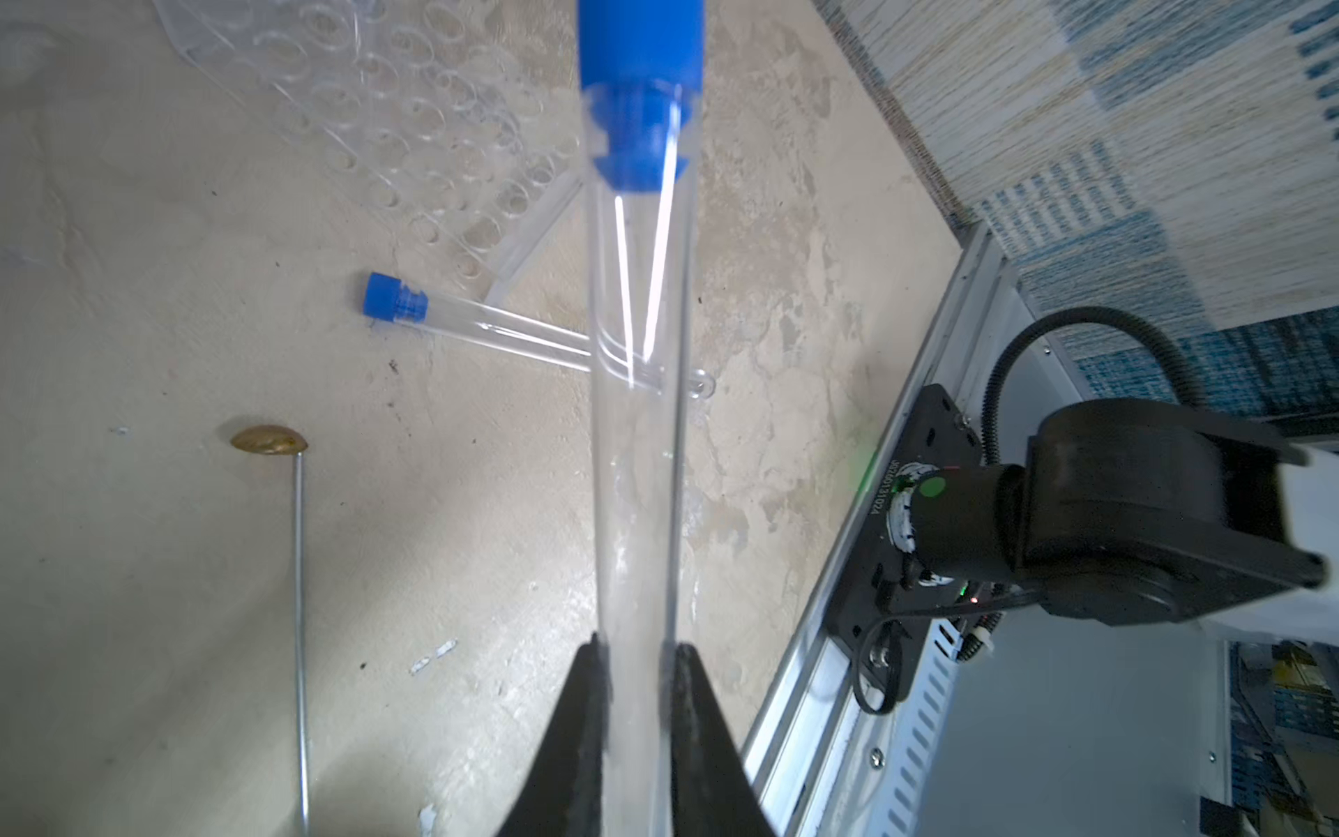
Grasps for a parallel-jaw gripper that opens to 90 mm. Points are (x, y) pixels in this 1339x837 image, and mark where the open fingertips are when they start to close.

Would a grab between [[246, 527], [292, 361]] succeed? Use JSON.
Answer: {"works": true}

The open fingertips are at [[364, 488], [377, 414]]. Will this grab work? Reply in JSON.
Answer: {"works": false, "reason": "misses"}

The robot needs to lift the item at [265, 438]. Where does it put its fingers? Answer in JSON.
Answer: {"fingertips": [[264, 488], [277, 394]]}

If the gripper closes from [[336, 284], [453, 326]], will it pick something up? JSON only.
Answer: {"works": true}

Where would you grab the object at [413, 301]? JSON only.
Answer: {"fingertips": [[388, 352], [402, 262]]}

